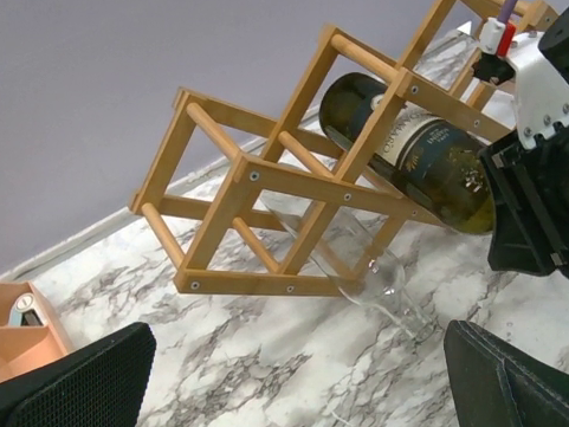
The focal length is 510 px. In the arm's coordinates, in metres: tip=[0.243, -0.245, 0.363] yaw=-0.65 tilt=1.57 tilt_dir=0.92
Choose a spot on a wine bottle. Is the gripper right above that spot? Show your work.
Wine bottle: at (420, 155)
Going straight down, the gripper lands: below the image
Offset right in the image ≈ 0.073 m
Offset up in the image ≈ 0.264 m
Image right, in the arm's axes = (cos(yaw), sin(yaw)) = (cos(-0.65), sin(-0.65)) = (0.796, -0.605)
Image up, in the arm's axes = (-sin(yaw), cos(yaw)) = (0.605, 0.796)
Move = offset right × image right + offset up × image up = 0.073 × (0.796, -0.605) + 0.264 × (0.605, 0.796) = (0.218, 0.166) m
New position = tip + move = (0.243, -0.245) + (0.218, 0.166) = (0.461, -0.079) m
Distance to move = √(0.218² + 0.166²) = 0.274 m
Lined up (within 0.02 m)? 0.274 ≥ 0.02, so no
